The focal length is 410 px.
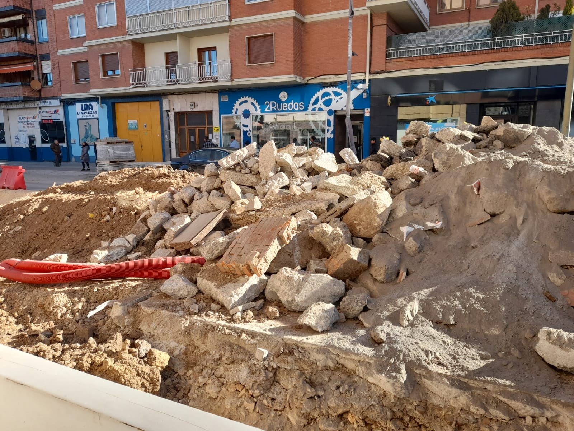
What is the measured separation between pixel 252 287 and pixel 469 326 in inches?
78.4

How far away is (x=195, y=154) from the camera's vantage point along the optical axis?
15.2 metres

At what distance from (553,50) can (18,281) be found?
1805 cm

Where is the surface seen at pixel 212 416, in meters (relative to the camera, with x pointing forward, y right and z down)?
(1.32, -0.24, 0.65)

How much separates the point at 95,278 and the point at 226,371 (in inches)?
97.8

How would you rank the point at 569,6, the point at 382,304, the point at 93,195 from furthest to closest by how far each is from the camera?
the point at 569,6, the point at 93,195, the point at 382,304

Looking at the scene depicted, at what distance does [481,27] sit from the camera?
16062 mm

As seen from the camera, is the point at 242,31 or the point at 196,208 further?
the point at 242,31

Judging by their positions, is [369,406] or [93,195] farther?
[93,195]

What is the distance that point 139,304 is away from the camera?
14.0 ft

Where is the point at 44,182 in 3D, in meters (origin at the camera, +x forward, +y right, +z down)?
(16.67, -9.92, -1.33)

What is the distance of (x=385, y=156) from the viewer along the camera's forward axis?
7285mm

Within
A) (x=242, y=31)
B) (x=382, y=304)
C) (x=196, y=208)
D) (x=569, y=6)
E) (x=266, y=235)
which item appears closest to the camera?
(x=382, y=304)

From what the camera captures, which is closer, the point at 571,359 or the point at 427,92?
the point at 571,359

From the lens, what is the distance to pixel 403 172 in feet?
20.2

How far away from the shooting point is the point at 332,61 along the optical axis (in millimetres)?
19328

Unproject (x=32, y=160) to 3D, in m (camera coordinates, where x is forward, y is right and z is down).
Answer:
(30.20, -18.86, -4.09)

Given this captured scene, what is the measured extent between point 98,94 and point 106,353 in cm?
2489

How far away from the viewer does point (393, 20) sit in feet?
61.5

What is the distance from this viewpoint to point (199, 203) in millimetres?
6703

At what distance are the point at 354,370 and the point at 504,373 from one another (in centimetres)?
105

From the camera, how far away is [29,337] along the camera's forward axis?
4.08 meters

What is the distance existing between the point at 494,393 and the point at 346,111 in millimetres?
17664
